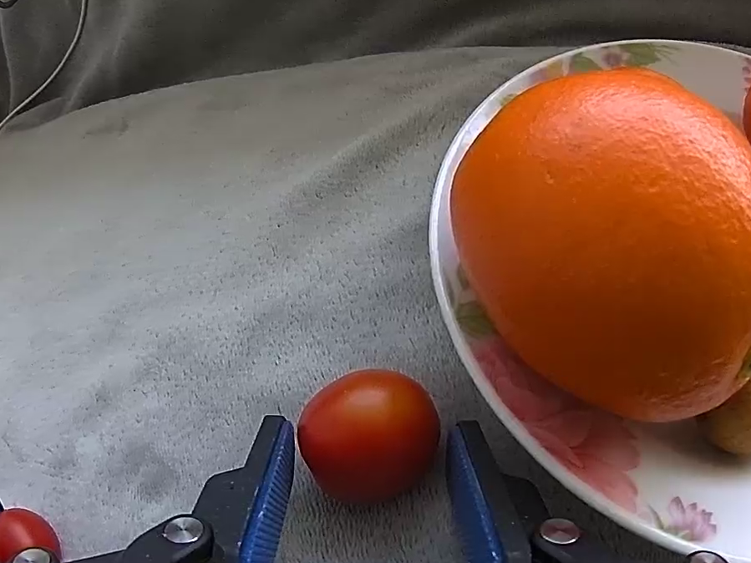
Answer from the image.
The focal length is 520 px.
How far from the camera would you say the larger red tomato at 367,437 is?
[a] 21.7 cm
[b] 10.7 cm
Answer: b
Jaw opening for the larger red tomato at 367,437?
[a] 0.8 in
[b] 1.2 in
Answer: b
